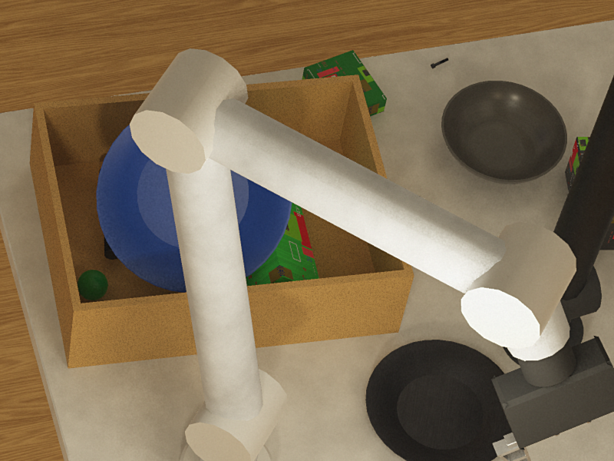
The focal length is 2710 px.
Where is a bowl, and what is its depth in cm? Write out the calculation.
Pixel: (503, 132)
Edge pixels: (442, 132), (566, 132)
Span in pixels = 566 - 442 = 124 px
Actual span: about 15.7 cm
Depth = focal length * actual span / span in pixels = 2710 * 15.7 / 124 = 343.1 cm
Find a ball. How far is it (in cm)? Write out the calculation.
Pixel: (92, 284)
Edge pixels: (77, 285), (107, 285)
Span in pixels = 107 - 77 = 30 px
Actual span: about 3.5 cm
Depth = focal length * actual span / span in pixels = 2710 * 3.5 / 30 = 316.2 cm
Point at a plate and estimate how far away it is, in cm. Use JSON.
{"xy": [437, 402], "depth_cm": 318.6}
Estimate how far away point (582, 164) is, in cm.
295.6
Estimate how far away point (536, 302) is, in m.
2.545
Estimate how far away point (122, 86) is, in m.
4.417
